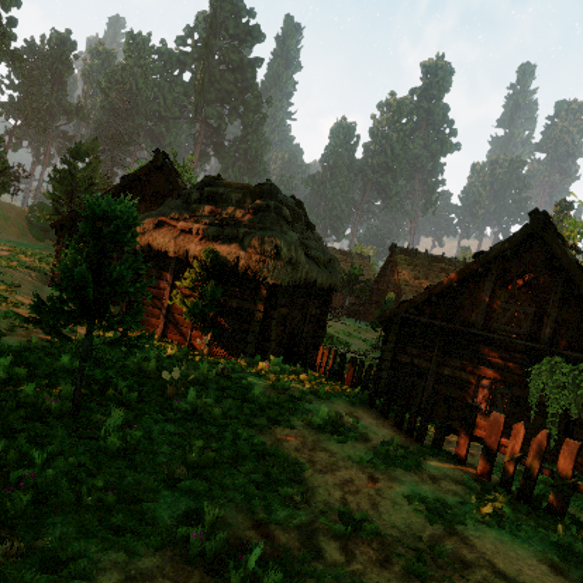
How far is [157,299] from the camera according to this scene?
55.3 ft

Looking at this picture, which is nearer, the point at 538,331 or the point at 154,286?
the point at 538,331

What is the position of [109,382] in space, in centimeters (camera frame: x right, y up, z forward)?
(-381, -191, 917)

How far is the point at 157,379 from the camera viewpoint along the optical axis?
9853mm

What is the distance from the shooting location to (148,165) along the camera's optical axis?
22.7 metres

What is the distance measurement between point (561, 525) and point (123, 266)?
7346mm

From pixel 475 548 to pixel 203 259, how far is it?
1194 centimetres

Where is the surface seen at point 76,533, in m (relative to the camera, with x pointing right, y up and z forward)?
(-2.21, -2.48, 4.41)

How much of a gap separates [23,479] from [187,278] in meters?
10.1

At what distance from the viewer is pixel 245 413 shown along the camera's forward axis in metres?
8.88

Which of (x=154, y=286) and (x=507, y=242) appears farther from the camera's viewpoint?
(x=154, y=286)

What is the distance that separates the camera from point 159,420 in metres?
7.61

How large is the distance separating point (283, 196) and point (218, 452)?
12542 mm

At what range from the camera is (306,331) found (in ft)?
62.6

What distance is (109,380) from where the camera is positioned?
9.06m

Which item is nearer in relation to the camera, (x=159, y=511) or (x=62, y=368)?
(x=159, y=511)

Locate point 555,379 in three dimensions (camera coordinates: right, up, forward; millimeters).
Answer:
(8534, -2895, 14764)

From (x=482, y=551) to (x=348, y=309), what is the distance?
37024mm

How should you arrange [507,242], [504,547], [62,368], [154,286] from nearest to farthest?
[504,547] < [62,368] < [507,242] < [154,286]

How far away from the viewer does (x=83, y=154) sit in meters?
36.6

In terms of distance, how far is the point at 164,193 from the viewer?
23376 millimetres

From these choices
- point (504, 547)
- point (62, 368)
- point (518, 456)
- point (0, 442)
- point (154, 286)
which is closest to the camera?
point (0, 442)

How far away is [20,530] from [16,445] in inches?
70.3
